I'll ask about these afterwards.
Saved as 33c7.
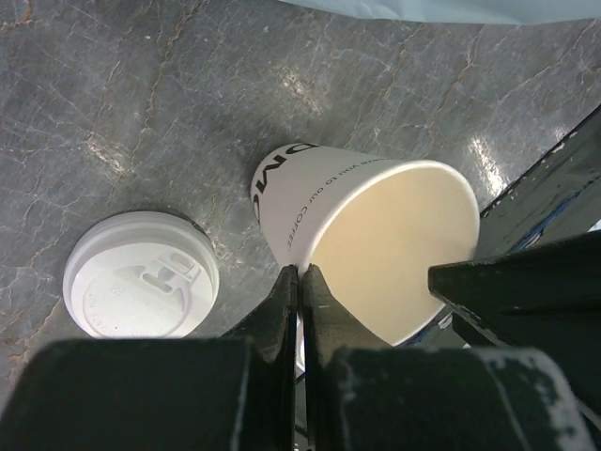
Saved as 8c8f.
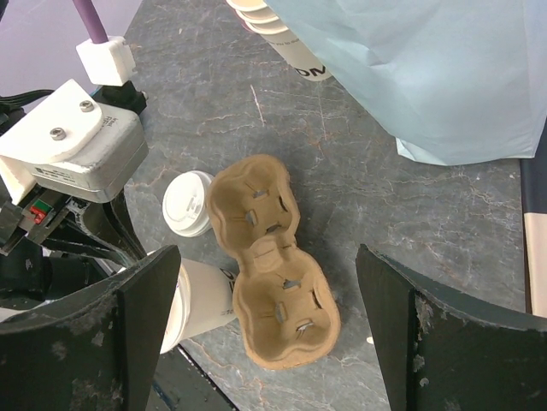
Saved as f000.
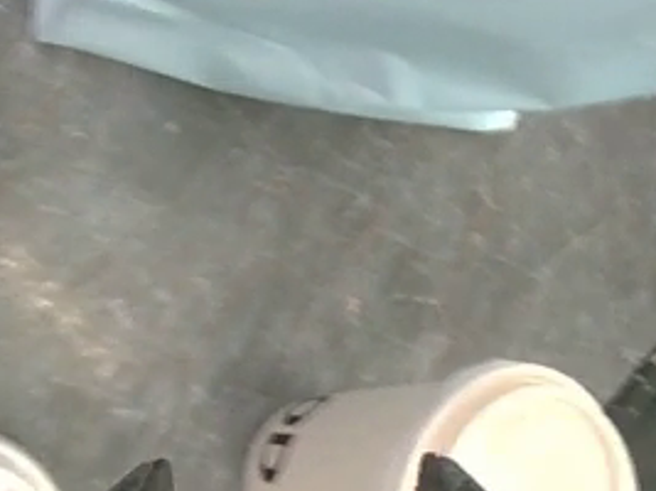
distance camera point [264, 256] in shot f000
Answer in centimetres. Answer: Roughly 35.7 centimetres
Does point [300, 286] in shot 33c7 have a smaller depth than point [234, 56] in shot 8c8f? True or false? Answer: True
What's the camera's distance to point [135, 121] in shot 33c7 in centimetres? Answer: Roughly 20.1 centimetres
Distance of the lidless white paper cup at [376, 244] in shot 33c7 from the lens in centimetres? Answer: Roughly 20.4 centimetres
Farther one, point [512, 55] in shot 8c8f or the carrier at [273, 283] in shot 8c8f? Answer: The carrier at [273, 283] in shot 8c8f
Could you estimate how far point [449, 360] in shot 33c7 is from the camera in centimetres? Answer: Roughly 3.2 centimetres
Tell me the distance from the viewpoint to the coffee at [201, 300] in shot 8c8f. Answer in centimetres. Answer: Roughly 30.4 centimetres
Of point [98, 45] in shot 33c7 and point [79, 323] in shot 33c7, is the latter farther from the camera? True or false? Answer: True
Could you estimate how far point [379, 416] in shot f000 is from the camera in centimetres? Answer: Roughly 27.9 centimetres
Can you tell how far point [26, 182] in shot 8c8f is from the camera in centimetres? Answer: Roughly 16.7 centimetres
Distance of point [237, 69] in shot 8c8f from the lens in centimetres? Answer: Roughly 47.0 centimetres
